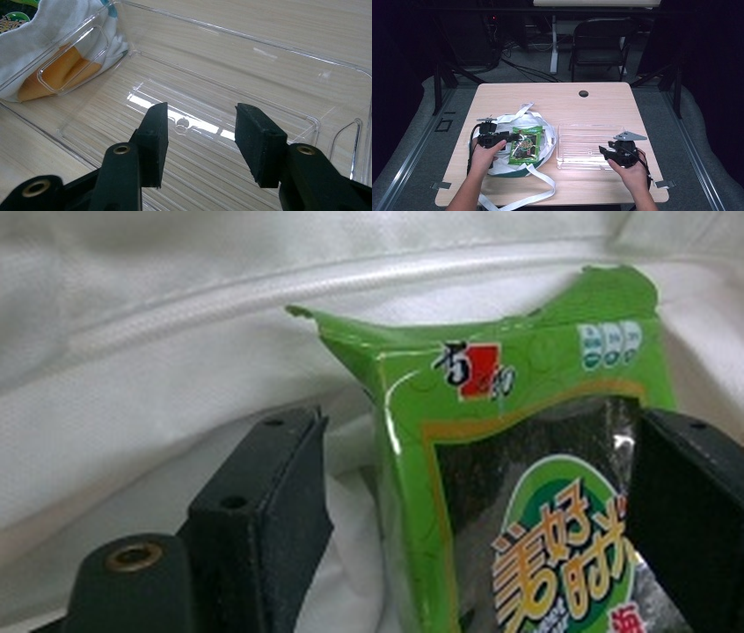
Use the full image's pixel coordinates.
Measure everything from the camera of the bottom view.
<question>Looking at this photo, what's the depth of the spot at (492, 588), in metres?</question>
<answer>0.127m.</answer>
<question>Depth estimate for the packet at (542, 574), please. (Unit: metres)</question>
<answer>0.134m.</answer>
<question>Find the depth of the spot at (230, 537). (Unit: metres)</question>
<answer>0.076m.</answer>
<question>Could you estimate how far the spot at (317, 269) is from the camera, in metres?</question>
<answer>0.139m.</answer>
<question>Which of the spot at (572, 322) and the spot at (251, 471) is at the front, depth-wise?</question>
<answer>The spot at (251, 471).</answer>
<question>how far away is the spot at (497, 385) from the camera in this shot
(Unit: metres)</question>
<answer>0.130m.</answer>
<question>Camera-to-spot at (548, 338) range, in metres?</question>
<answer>0.137m.</answer>
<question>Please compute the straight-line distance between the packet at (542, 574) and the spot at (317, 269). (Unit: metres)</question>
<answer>0.089m.</answer>
